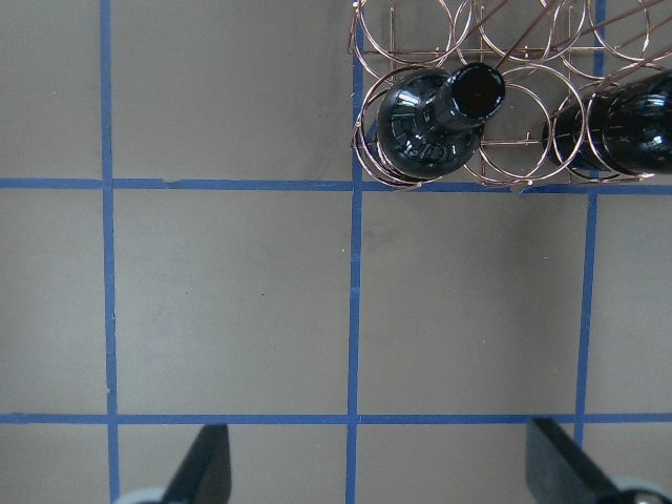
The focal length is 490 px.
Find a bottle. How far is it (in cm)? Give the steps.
Location: (414, 142)
Endpoints: (391, 89), (479, 138)
Apparent size = √((479 - 391)² + (138 - 89)²) = 101 px
True size ≈ 6.5 cm
Distance = focal length × true size / apparent size = 490 × 6.5 / 101 = 31.5 cm
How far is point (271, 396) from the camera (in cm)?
49.6
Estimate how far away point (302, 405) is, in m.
0.50
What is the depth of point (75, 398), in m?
0.49
